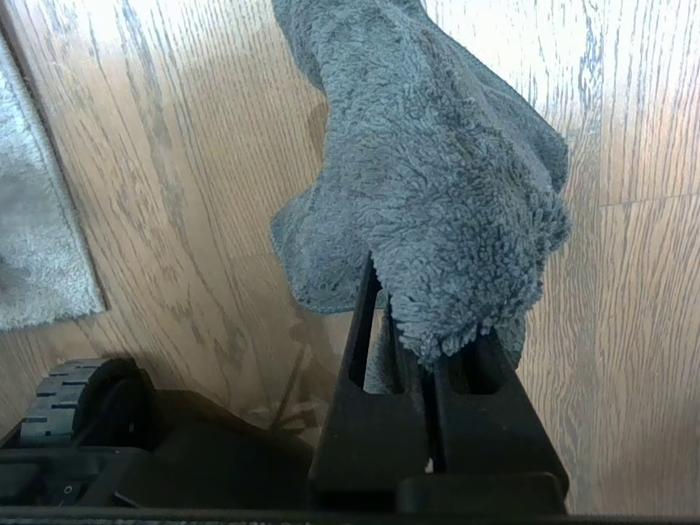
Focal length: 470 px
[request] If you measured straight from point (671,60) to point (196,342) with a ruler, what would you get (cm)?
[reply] Approximately 55.6 cm.
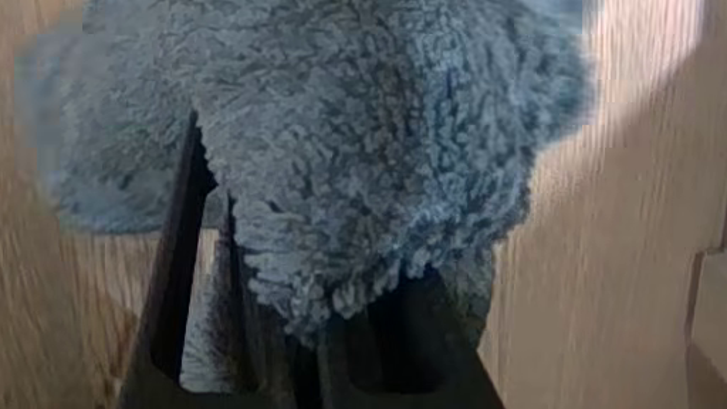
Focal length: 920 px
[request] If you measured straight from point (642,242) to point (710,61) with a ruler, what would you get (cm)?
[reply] Approximately 10.9 cm.
